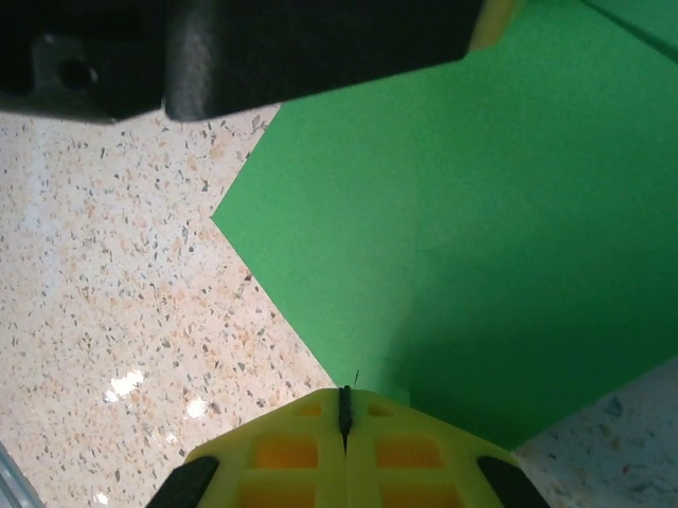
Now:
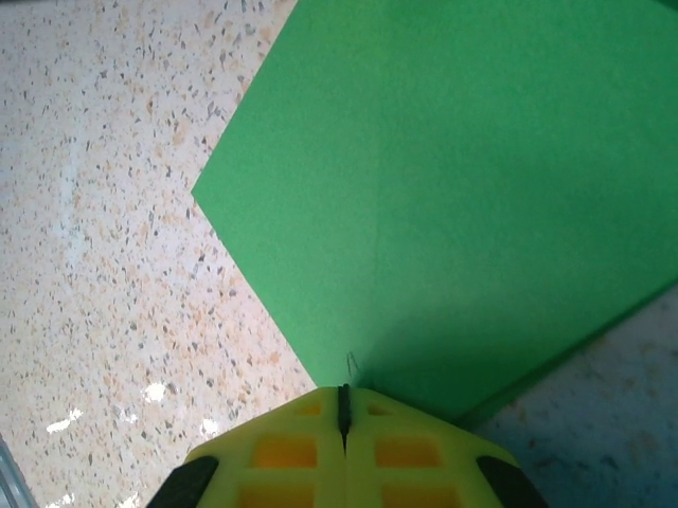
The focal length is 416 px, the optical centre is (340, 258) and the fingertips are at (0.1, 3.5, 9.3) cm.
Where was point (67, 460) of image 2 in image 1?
[89, 476]
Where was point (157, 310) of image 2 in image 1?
[194, 328]
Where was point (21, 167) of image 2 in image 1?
[19, 172]
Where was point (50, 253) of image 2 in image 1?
[59, 264]
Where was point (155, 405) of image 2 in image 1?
[194, 424]
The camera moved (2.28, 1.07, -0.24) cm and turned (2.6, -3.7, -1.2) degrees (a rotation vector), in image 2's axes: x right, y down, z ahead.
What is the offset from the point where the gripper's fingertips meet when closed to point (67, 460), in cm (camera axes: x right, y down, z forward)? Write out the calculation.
Match in image 1: (89, 476)
Lens distortion: small
Without the rotation = (89, 476) rotated by (-2.6, 3.7, 1.2) degrees = (114, 487)
Shift in x = 114 - 67 = 47 px
Pixels from centre = 114 - 340 = -226 px
Depth = (focal length × move right - pixels from centre × move ahead) / shift = (416 × 2.28 - (-226) × (-0.24)) / 47 = (948.48 - 54.24) / 47 = 894.24 / 47 = 19.0 cm
Right of the camera ≈ -12.7 cm
Down from the camera ≈ 9.4 cm
Offset = (right, down, depth) - fingertips = (-12.7, 9.4, 19.0) - (0.1, 3.5, 9.3) = (-12.8, 5.9, 9.7) cm
Between the fingers? no
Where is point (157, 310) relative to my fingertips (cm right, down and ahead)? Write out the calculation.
Match in image 1: (194, 328)
Lens distortion: small
Without the rotation = (194, 328) rotated by (-2.6, 3.7, 1.2) degrees = (221, 343)
Shift in x = 221 - 157 = 64 px
Pixels from centre = 221 - 340 = -119 px
Depth = (focal length × move right - pixels from centre × move ahead) / shift = (416 × 2.28 - (-119) × (-0.24)) / 64 = (948.48 - 28.56) / 64 = 919.92 / 64 = 14.4 cm
Right of the camera = (x - centre x) × depth / focal length = (157 - 340) × 14.4 / 416 = -6.3 cm
Down from the camera = (y - centre y) × depth / focal length = (310 - 258) × 14.4 / 416 = 1.8 cm
Offset = (right, down, depth) - fingertips = (-6.3, 1.8, 14.4) - (0.1, 3.5, 9.3) = (-6.4, -1.7, 5.1) cm
Between the fingers? no
